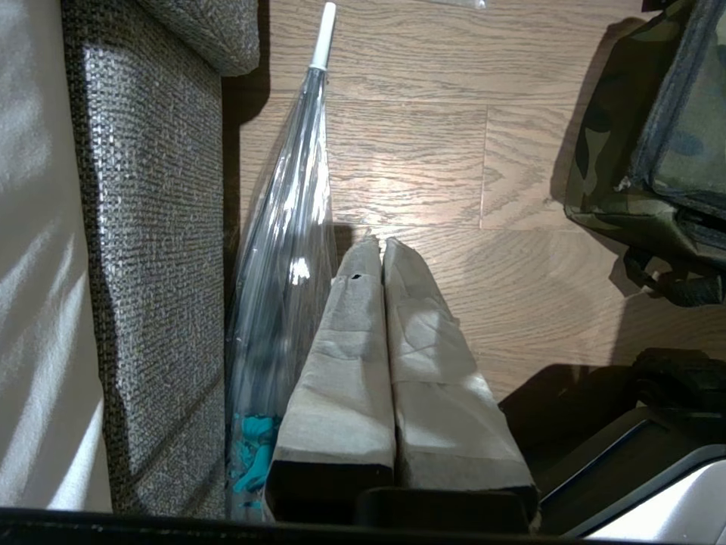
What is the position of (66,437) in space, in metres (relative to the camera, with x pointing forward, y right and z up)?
(0.197, -0.125, -0.070)

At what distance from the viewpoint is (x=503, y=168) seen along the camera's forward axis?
0.55 metres

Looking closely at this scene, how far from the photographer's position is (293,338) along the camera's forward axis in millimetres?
507

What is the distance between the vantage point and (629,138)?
45.4 centimetres

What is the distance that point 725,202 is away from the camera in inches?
15.76

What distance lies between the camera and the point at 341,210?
0.55 m

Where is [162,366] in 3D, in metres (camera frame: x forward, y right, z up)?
(0.294, -0.125, -0.058)

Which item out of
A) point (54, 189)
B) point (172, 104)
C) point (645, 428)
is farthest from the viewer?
point (645, 428)

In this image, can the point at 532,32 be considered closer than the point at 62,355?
No

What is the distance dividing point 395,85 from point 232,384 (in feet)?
1.20

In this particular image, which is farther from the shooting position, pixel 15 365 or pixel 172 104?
pixel 172 104

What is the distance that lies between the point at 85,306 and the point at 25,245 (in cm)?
5.1

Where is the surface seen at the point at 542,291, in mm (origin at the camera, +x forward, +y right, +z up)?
(572, 201, -21)

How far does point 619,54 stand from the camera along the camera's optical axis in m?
0.50

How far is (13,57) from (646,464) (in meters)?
0.42

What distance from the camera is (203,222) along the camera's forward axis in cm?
37.1

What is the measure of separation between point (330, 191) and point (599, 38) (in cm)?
33.0

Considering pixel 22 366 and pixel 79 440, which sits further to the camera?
pixel 79 440

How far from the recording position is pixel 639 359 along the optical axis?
1.918 feet

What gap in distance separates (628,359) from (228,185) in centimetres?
50.1

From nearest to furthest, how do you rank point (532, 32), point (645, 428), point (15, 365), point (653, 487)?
point (15, 365), point (653, 487), point (645, 428), point (532, 32)

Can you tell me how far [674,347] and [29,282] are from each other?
63.8cm

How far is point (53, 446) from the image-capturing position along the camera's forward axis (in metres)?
0.19
